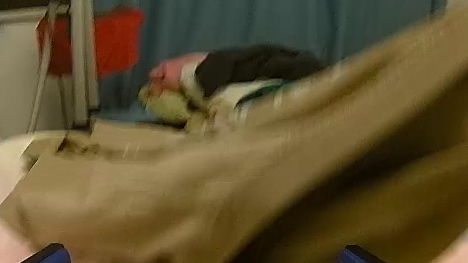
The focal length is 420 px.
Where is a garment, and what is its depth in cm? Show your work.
Pixel: (225, 67)
Endpoints: (195, 77), (312, 54)
Size in pixels = √((312 - 195)² + (77 - 54)²) = 119 px
True size ≈ 40.6 cm
Depth = focal length × true size / size in pixels = 420 × 40.6 / 119 = 143.3 cm
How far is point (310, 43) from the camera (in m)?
1.733
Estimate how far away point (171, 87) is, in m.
1.454
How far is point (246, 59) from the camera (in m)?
1.324
